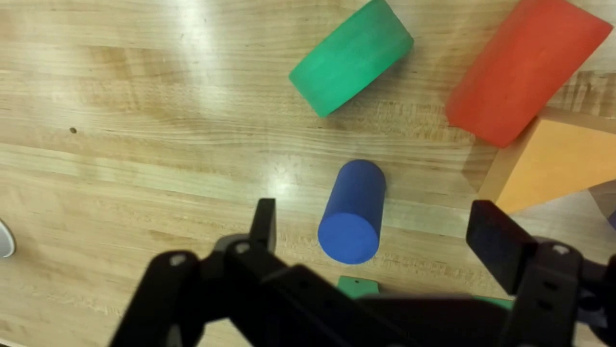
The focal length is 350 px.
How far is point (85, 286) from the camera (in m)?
0.45
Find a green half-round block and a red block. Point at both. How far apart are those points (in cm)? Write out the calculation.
Green half-round block: pixel (368, 42), depth ≈ 20.3 cm
Red block: pixel (548, 36), depth ≈ 17.6 cm
Offset across the image ≈ 8.5 cm
Depth offset = 20.3 - 17.6 = 2.7 cm
Straight-line distance = sqrt(offset across the image^2 + depth offset^2) = sqrt(8.5^2 + 2.7^2) = 8.9 cm
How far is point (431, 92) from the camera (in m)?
0.24
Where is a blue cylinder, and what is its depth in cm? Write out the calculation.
Pixel: (349, 227)
Edges: (325, 208), (381, 215)
Apparent size = sqrt((381 - 325)^2 + (215 - 208)^2) = 56 px
True size ≈ 3.6 cm
Distance from the camera = focal length * true size / apparent size = 350 * 3.6 / 56 = 22.5 cm
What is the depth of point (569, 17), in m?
0.17
